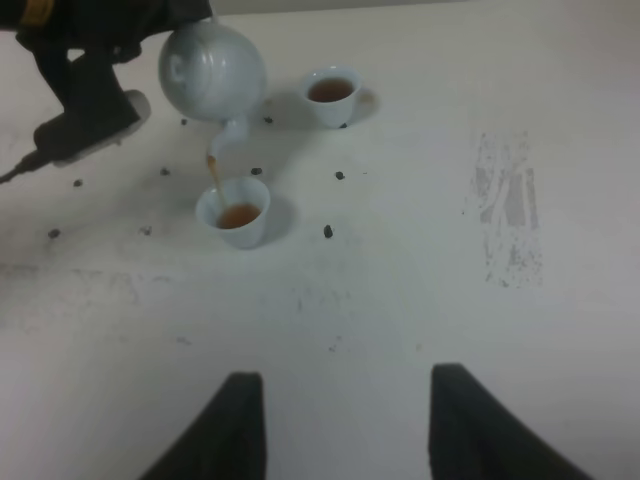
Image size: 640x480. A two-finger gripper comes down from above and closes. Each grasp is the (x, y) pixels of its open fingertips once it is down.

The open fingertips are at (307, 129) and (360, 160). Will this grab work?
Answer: No

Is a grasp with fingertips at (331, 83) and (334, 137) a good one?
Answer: Yes

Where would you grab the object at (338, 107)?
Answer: [[294, 104], [375, 110]]

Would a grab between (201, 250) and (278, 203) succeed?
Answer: Yes

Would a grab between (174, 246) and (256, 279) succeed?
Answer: No

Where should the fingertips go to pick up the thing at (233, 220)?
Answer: [[194, 243], [288, 209]]

